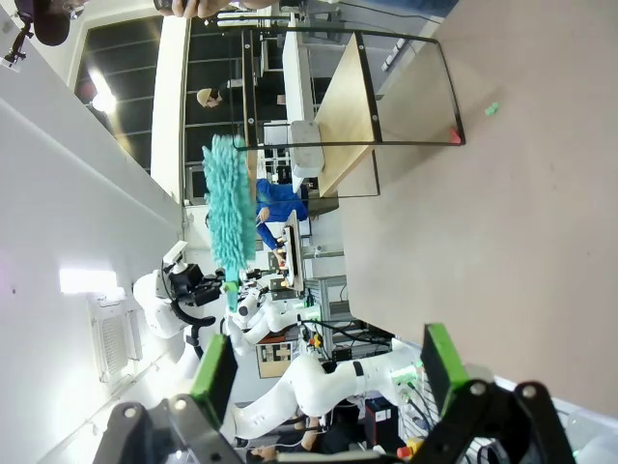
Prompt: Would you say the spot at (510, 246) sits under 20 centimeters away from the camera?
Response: no

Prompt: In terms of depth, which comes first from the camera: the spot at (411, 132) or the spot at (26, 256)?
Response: I'd say the spot at (411, 132).

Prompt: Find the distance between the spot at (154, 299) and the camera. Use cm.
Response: 78.7 centimeters from the camera.

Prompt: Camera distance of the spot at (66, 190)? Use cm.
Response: Depth: 217.4 centimeters.

